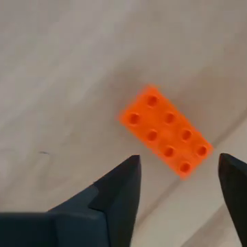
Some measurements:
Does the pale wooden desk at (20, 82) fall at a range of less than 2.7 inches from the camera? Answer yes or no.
no
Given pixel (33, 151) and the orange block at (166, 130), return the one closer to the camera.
That would be the orange block at (166, 130).
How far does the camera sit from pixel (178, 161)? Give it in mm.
148 millimeters.
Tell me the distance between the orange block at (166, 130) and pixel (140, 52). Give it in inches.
Around 2.3 inches.
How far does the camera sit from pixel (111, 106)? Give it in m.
It's 0.162 meters away.
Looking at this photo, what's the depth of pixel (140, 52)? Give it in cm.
Maybe 15.6 centimeters.
